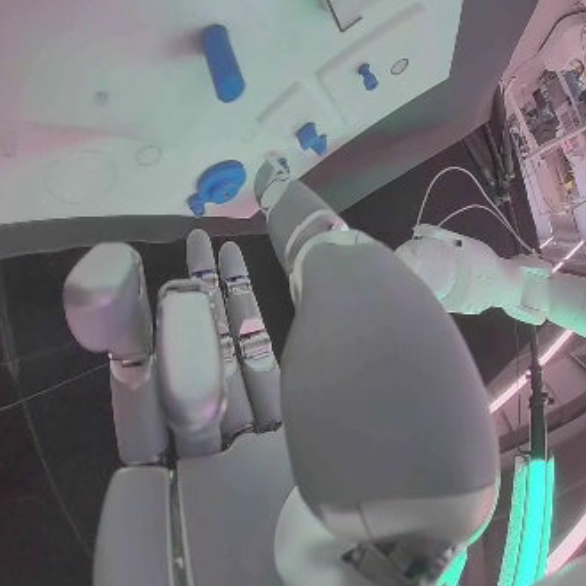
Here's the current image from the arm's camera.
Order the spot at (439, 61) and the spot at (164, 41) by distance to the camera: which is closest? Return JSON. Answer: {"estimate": "spot at (164, 41)"}
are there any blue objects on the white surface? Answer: yes, there are several blue objects on the white surface.
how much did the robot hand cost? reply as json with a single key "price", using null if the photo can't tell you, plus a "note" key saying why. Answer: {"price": null, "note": "can't tell the price from the photo"}
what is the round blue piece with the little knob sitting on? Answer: the white tabletop
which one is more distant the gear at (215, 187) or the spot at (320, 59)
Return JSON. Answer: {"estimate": "gear at (215, 187)"}
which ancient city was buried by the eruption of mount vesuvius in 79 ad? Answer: pompeii was buried by the eruption of mount vesuvius, along with nearby herculaneum.
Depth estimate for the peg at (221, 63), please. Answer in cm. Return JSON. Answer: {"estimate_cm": 10.2}
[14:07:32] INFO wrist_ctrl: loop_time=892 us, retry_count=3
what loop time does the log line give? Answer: 892 us
